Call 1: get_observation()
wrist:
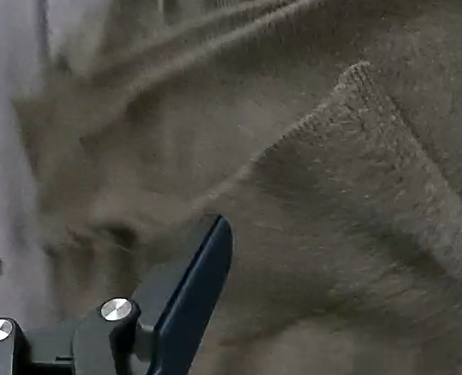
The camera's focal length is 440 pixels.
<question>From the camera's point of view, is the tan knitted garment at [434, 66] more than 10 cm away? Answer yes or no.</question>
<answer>yes</answer>
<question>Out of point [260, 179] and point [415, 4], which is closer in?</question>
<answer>point [415, 4]</answer>
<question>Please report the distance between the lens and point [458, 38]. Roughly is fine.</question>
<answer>15 cm</answer>
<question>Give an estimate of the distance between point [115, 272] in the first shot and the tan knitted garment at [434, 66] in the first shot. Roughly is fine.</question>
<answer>24 cm</answer>
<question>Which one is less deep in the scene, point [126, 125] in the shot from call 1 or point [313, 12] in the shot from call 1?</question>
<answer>point [313, 12] in the shot from call 1</answer>
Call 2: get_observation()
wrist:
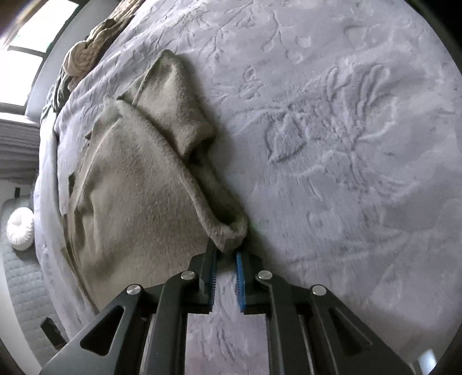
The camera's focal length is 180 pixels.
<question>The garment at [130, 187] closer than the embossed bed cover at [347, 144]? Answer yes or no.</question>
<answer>no</answer>
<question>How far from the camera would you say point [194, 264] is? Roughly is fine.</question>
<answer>9 cm</answer>
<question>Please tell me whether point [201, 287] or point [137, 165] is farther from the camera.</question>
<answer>point [137, 165]</answer>
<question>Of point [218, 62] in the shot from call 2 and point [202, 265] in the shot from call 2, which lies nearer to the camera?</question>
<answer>point [202, 265] in the shot from call 2</answer>
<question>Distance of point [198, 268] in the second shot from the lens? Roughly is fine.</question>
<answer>9 cm</answer>
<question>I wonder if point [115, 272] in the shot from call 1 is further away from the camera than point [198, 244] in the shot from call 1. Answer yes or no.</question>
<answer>yes</answer>
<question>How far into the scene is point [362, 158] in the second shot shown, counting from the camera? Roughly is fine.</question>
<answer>7 cm</answer>
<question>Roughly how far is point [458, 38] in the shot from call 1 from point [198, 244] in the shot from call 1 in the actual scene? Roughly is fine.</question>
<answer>13 cm</answer>
